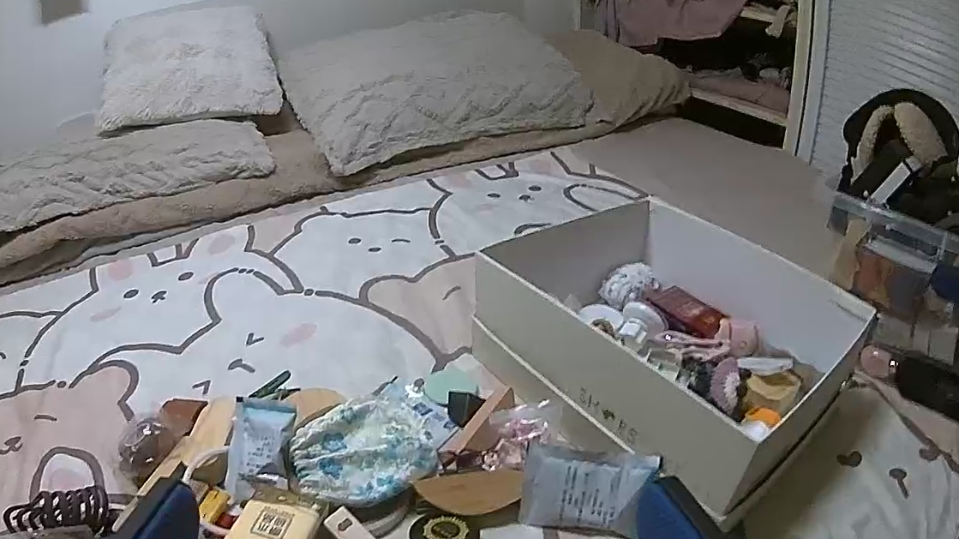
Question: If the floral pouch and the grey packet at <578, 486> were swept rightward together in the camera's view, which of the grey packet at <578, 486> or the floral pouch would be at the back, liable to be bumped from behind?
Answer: the floral pouch

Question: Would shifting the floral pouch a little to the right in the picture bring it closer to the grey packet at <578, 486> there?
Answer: yes

